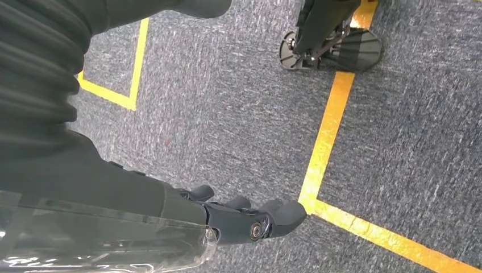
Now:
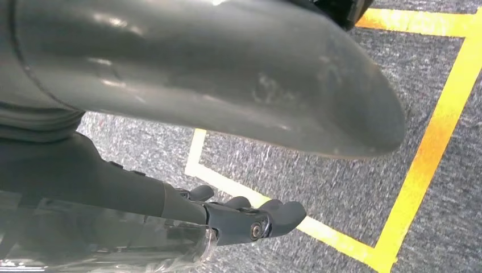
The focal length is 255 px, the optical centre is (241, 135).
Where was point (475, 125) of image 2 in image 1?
out of view
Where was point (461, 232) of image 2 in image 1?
out of view
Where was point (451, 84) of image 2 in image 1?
out of view
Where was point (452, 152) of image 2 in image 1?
out of view
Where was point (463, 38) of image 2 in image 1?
out of view
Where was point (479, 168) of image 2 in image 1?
out of view
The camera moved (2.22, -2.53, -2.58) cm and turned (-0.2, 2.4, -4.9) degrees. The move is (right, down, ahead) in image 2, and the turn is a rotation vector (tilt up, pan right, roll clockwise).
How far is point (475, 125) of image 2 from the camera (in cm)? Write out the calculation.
Match in image 1: out of view, so can't triangulate
Depth by eye ~ 49.7 cm
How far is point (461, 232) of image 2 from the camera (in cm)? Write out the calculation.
Match in image 1: out of view, so can't triangulate
Depth by eye ~ 50.3 cm
